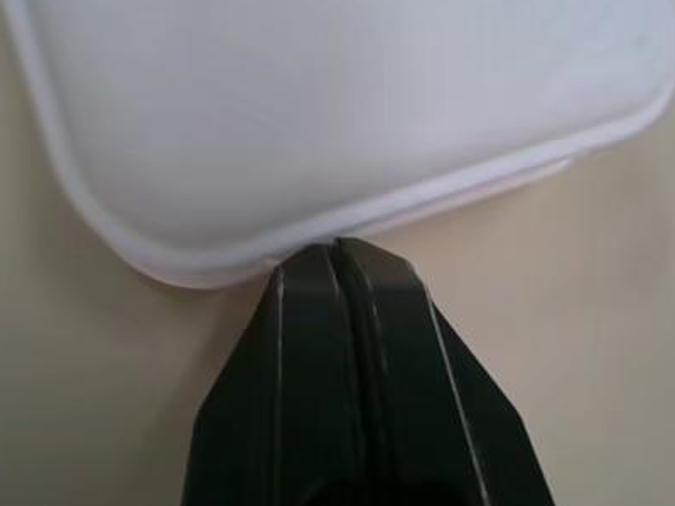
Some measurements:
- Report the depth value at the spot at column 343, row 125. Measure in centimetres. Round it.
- 9 cm
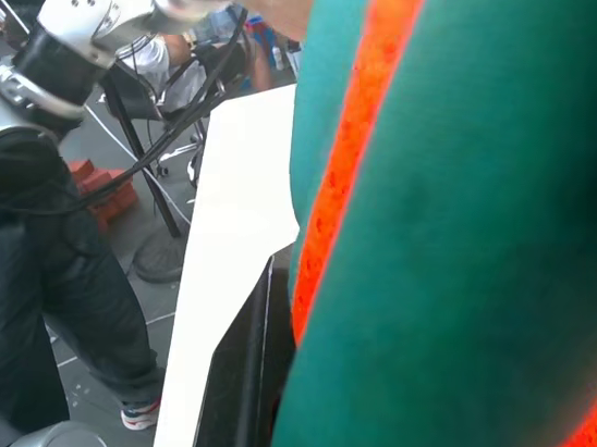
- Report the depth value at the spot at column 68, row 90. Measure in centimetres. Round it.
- 30 cm
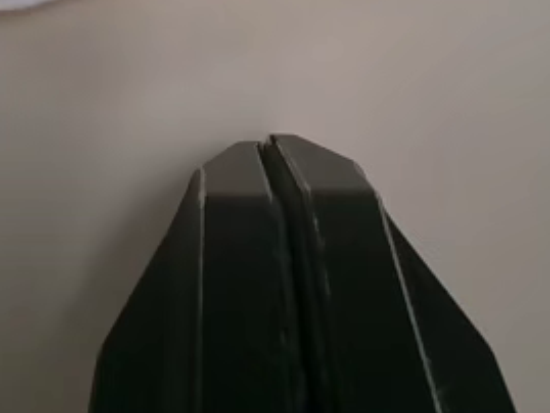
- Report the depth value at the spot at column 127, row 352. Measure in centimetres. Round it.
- 6 cm
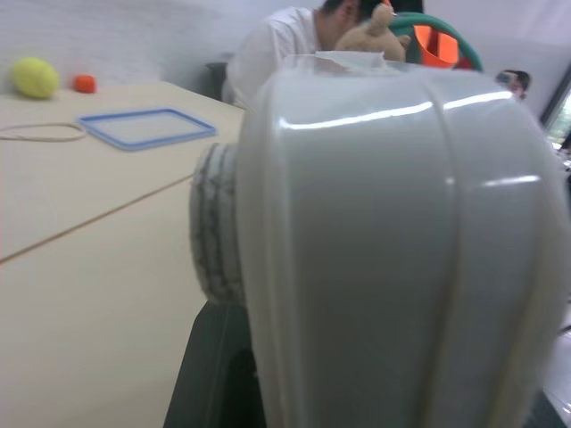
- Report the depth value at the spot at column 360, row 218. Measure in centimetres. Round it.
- 5 cm
